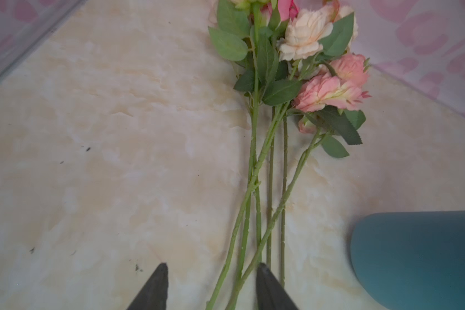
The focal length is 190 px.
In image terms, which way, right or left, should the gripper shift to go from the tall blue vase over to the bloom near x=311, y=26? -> Left.
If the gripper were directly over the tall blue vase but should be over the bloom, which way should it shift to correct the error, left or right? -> Left.
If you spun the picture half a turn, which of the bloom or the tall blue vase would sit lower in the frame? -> The bloom.
